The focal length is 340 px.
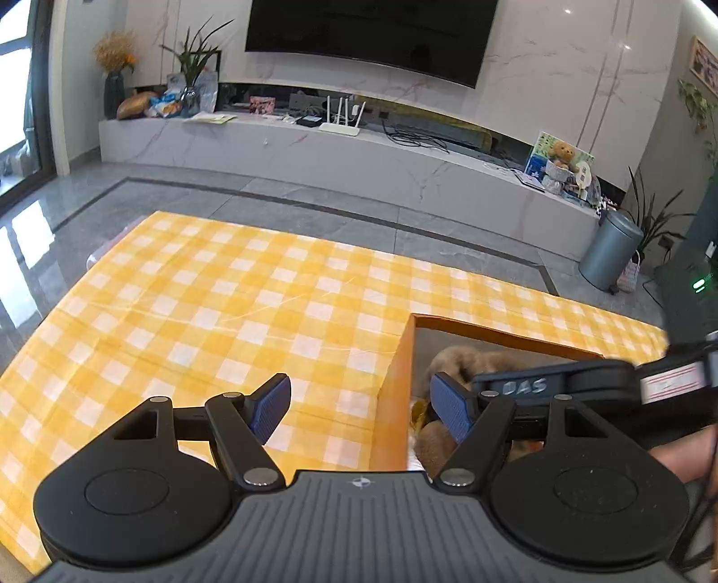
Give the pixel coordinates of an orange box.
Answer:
(397, 395)

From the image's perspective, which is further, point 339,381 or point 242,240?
point 242,240

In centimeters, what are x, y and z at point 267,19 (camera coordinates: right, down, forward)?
(-43.7, -132.3, 111.8)

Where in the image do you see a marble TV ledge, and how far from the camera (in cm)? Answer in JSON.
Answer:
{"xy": [314, 144], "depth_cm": 140.1}

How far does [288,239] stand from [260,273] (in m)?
0.09

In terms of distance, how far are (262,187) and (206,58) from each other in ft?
2.66

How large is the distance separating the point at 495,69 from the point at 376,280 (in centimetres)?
145.7

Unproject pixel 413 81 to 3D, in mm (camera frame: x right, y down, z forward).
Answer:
(254, -1043, 1342)

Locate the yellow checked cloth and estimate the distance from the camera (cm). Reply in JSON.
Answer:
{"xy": [202, 314], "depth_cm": 35.5}

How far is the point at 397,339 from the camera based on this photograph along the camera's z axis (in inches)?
14.98

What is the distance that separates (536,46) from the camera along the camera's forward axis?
109.2cm

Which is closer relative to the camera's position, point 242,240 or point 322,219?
point 242,240

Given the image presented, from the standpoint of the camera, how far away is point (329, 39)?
118.1 cm

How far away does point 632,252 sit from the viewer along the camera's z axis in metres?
1.23

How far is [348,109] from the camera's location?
56.33 inches

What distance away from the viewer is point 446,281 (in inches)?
19.05

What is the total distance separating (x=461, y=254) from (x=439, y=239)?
12.1cm

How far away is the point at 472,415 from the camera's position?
0.317 ft

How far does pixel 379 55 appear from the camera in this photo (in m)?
1.21

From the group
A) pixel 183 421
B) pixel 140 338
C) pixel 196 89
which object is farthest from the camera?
pixel 196 89
